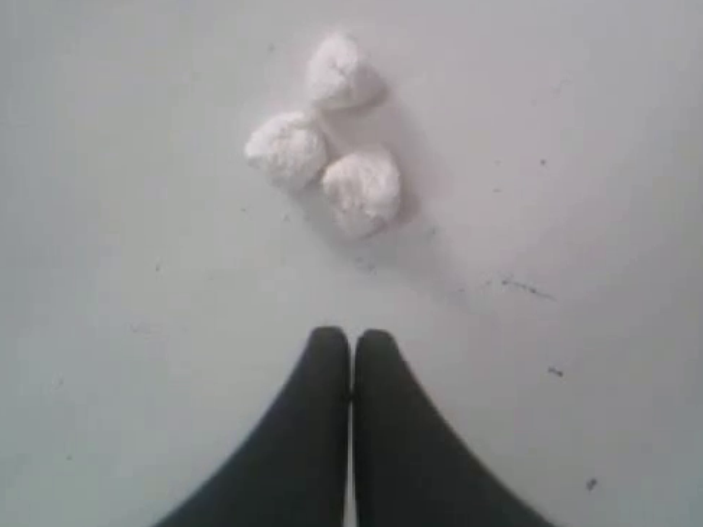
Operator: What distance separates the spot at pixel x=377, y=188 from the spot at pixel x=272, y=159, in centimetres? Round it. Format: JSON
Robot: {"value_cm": 3}
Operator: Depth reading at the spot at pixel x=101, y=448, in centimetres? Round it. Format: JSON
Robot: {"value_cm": 20}
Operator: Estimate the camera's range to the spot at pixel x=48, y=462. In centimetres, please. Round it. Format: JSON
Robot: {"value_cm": 20}
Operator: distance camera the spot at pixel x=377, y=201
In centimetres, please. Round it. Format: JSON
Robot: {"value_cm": 18}
